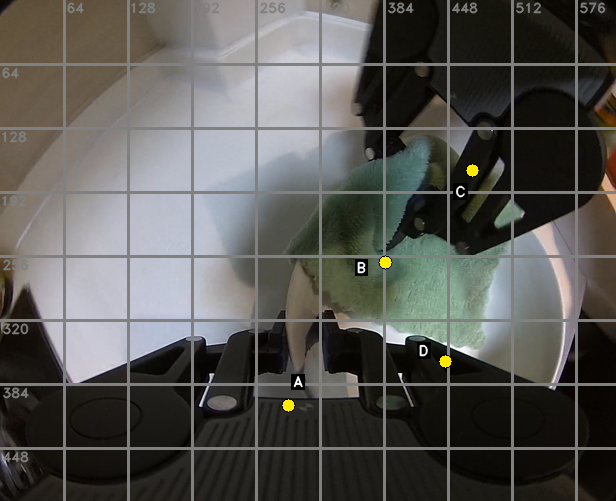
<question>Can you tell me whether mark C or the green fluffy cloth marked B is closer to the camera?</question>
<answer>mark C</answer>
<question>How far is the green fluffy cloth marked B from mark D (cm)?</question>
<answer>7.9</answer>
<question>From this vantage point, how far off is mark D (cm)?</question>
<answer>7.1</answer>
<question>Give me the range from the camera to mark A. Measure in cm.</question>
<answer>5.5</answer>
